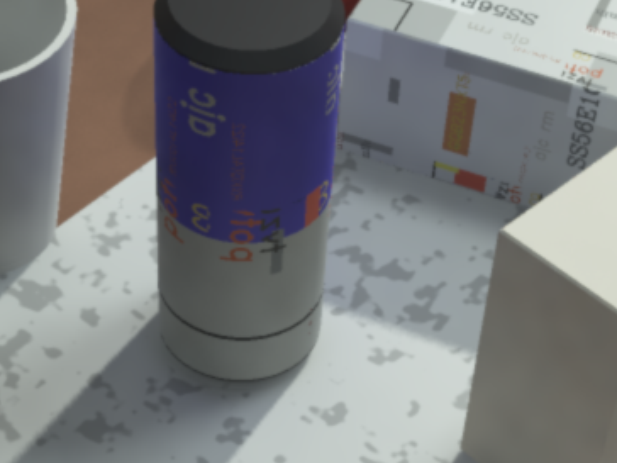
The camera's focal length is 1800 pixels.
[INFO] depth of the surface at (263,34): 19.1 inches
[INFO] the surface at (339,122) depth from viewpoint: 25.5 inches
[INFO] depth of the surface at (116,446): 21.7 inches
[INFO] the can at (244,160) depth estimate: 19.8 inches
